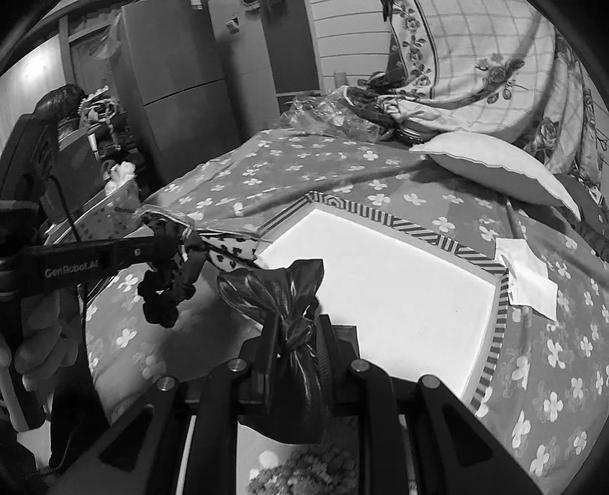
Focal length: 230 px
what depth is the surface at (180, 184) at Estimated at 638 millimetres.
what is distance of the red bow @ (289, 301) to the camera The red bow @ (289, 301) sits about 127 millimetres away.
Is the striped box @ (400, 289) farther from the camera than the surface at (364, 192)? no
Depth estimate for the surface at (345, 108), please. The camera is 765 millimetres from the surface at (345, 108).
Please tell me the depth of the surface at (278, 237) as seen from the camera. 360 millimetres from the camera.
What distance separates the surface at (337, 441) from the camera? 156 millimetres.
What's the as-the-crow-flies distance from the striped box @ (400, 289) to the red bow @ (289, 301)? Just about 184 millimetres.
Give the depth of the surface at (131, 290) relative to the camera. That's 334 millimetres.
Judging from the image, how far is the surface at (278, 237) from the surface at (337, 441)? Straight line: 289 millimetres.
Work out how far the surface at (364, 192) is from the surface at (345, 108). roughly 584 millimetres
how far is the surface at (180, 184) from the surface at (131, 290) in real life Around 425 millimetres, point to point.
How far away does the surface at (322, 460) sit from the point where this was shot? Maybe 145 millimetres.
